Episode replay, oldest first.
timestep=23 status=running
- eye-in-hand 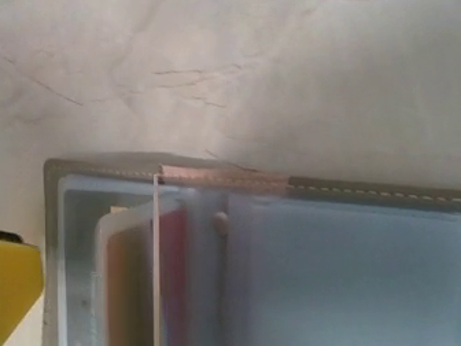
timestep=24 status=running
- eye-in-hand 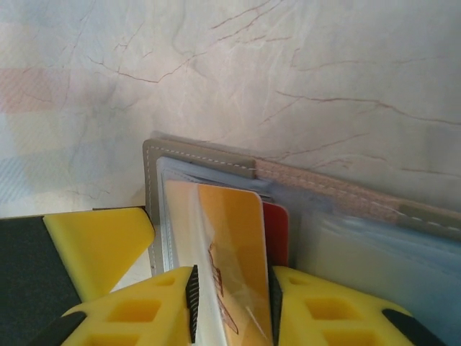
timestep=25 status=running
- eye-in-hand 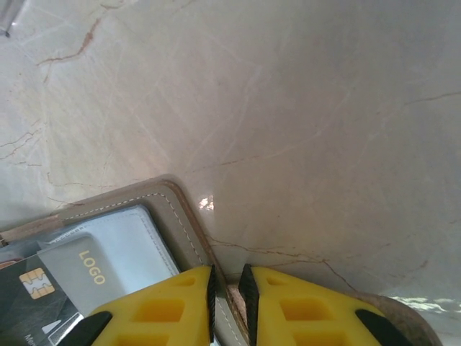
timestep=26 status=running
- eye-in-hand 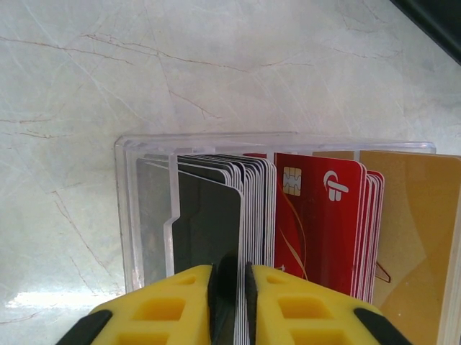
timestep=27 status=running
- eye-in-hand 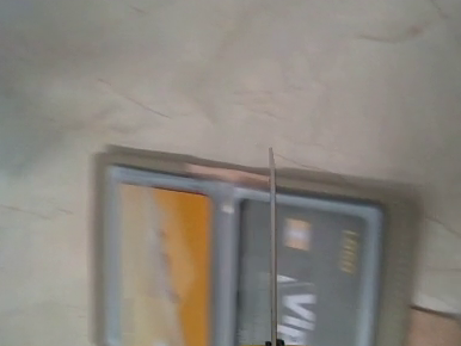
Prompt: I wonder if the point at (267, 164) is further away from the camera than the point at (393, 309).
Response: yes

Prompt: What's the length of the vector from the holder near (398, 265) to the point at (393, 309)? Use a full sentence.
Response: From the holder near (398, 265) to the point at (393, 309) it is 0.6 inches.

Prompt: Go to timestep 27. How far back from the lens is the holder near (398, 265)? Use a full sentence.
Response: From the look of it, the holder near (398, 265) is 6.3 inches from the camera.

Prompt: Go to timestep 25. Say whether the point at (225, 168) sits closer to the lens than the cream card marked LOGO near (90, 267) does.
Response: yes

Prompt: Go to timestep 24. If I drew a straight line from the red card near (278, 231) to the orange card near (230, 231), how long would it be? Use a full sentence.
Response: A straight line from the red card near (278, 231) to the orange card near (230, 231) would be 0.6 inches long.

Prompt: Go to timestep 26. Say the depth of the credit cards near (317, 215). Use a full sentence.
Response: The camera sees the credit cards near (317, 215) at a depth of 4.4 inches.

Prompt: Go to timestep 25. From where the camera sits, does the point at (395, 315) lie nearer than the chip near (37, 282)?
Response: yes

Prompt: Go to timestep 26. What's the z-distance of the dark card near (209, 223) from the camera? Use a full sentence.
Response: From the look of it, the dark card near (209, 223) is 3.7 inches from the camera.

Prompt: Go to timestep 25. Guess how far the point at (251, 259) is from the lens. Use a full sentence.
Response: The range from the camera to the point at (251, 259) is 3.5 inches.

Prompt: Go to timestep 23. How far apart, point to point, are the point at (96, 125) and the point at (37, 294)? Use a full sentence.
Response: The point at (96, 125) and the point at (37, 294) sit about 2.5 inches from each other.

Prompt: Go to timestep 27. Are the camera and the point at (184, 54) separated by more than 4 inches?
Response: yes

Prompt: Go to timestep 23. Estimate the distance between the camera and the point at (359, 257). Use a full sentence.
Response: The distance from the camera to the point at (359, 257) is 5.7 inches.

